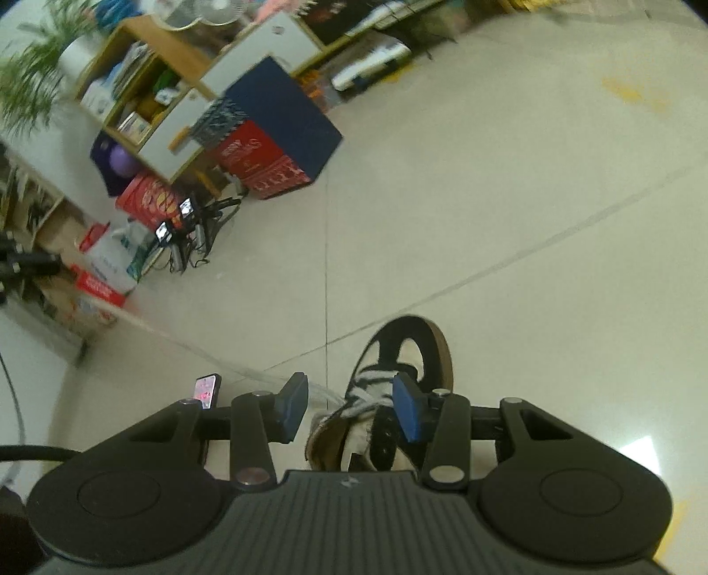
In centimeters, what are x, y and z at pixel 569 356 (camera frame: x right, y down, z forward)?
(19.1, 4.9, 23.8)

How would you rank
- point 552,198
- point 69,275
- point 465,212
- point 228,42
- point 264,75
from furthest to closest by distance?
point 69,275 > point 228,42 > point 264,75 > point 465,212 > point 552,198

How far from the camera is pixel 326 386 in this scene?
0.388 m

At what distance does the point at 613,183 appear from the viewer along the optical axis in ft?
0.915

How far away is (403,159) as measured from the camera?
55.5 centimetres

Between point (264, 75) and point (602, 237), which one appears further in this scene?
point (264, 75)

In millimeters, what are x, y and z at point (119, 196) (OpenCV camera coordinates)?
(-1035, -469, 1164)

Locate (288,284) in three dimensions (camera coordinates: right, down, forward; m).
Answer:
(-0.104, -0.027, 0.555)

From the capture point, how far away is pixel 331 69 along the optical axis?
921 mm

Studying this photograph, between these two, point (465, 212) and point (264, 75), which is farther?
point (264, 75)

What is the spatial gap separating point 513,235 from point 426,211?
0.144 meters

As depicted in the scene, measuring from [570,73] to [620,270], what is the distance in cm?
46.9

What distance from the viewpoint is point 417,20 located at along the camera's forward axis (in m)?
0.763

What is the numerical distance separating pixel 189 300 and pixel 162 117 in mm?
704

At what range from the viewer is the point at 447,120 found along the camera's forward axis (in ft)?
1.782

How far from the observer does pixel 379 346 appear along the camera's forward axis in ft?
1.043

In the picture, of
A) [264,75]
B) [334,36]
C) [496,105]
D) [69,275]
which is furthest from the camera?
[69,275]

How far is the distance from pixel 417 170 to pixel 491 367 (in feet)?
1.188

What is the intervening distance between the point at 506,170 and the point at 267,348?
0.439 m

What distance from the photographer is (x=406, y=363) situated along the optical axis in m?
0.285

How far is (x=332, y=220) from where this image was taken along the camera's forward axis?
1.905 feet

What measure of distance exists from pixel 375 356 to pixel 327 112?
39.23 inches

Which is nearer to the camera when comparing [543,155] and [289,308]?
[543,155]
